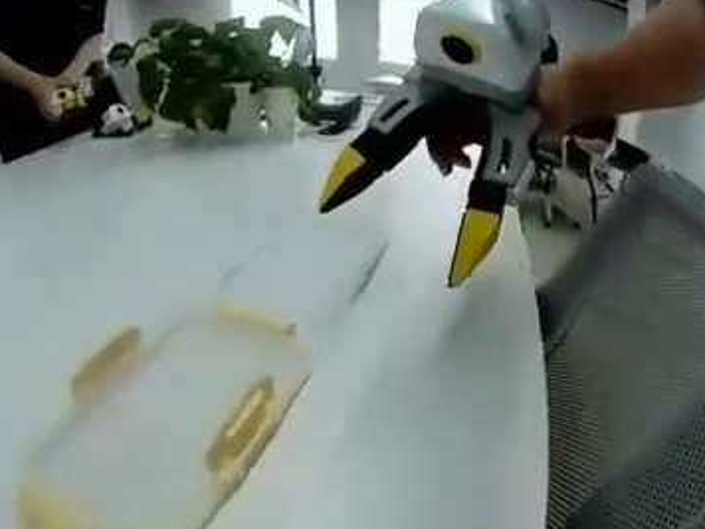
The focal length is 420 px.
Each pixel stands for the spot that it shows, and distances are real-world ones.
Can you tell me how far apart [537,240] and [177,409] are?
2.81 meters

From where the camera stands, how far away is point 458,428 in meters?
0.22

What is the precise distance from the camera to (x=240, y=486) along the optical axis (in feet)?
0.56

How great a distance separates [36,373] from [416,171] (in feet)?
2.00

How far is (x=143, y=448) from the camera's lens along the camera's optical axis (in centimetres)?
18.1

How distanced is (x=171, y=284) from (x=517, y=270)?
0.33 metres

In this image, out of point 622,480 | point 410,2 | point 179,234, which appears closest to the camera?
point 622,480

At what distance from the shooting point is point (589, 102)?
286 millimetres

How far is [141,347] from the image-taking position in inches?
9.85

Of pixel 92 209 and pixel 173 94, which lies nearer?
pixel 92 209

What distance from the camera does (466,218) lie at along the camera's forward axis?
0.26 meters

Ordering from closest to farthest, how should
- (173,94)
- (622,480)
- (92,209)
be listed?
(622,480) < (92,209) < (173,94)

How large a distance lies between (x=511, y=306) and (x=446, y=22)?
22.9 centimetres

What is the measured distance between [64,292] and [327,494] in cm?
28.7

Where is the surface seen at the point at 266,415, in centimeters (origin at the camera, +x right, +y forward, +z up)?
(-4.2, 19.5, -7.4)

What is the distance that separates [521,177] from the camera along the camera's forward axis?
253mm

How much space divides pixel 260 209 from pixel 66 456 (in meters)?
0.36

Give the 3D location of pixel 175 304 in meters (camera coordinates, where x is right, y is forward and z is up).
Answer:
(-0.135, 0.300, -0.028)

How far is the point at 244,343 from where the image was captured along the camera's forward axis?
0.867 feet

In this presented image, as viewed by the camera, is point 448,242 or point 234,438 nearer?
point 234,438

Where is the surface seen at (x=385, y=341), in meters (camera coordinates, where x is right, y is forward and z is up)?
(0.023, 0.282, -0.052)

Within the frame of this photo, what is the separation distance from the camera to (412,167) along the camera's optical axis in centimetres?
70.8
